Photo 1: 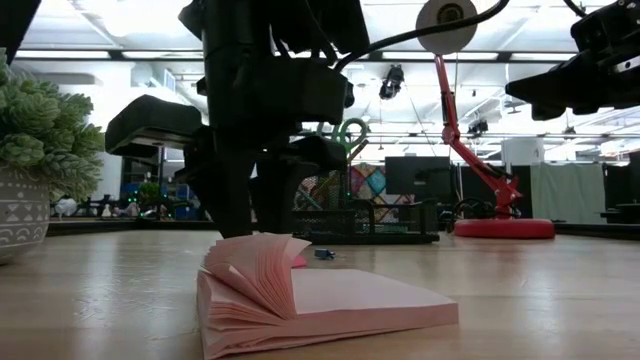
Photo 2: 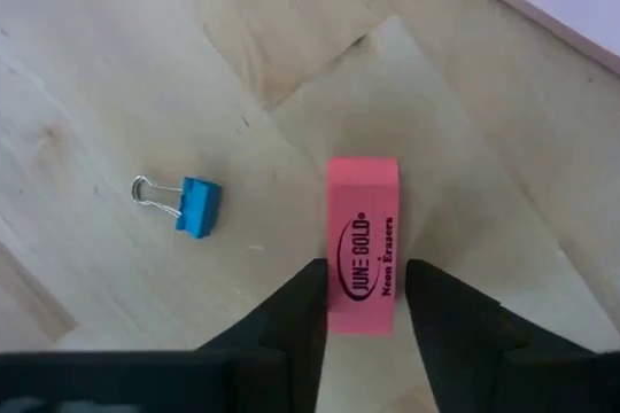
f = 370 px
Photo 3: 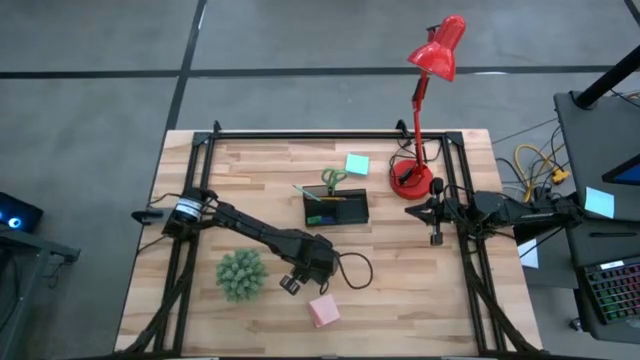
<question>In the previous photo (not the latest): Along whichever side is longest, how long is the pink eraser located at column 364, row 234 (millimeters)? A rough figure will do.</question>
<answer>51 mm</answer>
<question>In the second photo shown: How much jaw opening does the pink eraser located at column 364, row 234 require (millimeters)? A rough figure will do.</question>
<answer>19 mm</answer>
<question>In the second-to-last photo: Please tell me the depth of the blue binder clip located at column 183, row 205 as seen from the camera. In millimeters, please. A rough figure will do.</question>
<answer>106 mm</answer>
